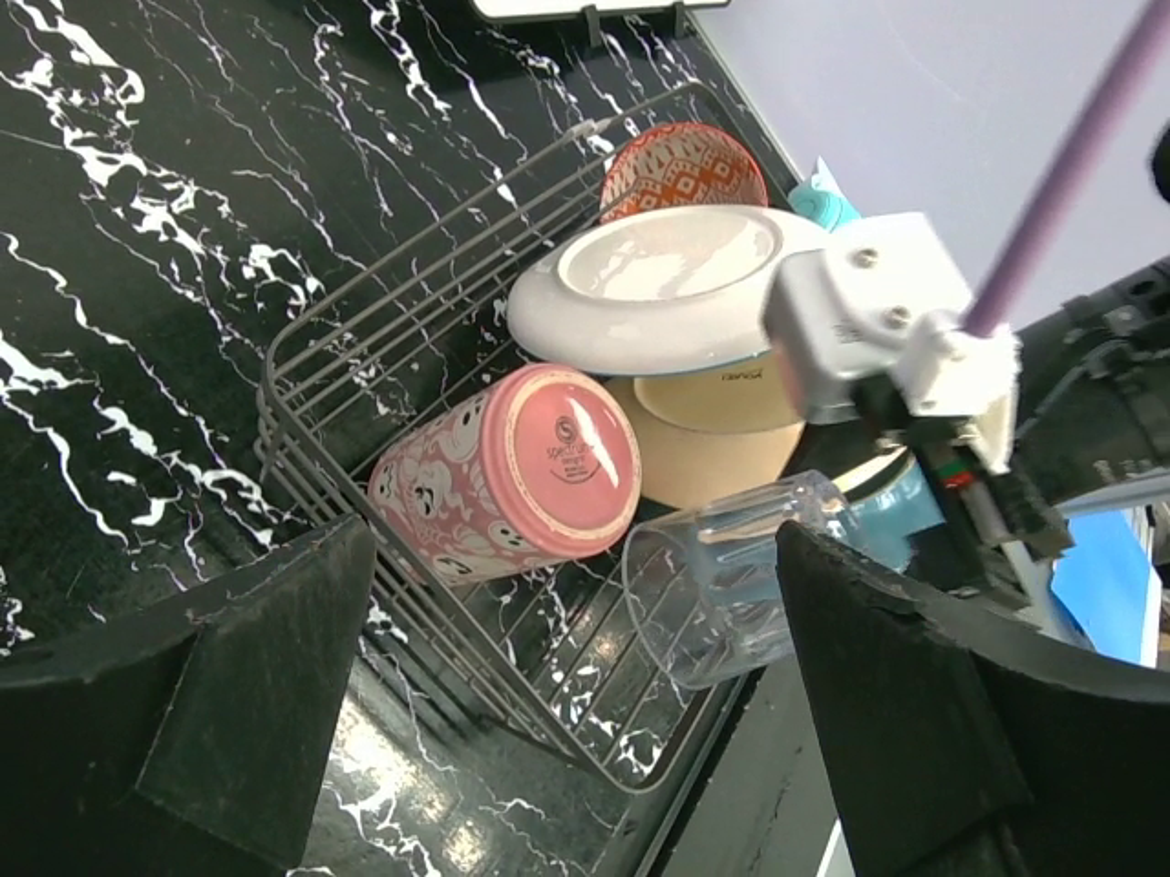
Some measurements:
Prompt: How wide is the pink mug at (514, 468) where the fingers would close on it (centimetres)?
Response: Just about 7.8 cm.

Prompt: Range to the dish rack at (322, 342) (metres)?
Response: 0.394 m or so.

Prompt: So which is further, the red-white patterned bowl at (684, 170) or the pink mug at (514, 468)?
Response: the red-white patterned bowl

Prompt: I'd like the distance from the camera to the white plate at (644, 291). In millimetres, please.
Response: The depth is 396 mm.

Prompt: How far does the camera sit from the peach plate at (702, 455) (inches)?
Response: Somewhere near 15.0 in.

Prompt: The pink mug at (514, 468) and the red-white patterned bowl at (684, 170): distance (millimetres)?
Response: Roughly 331 mm.

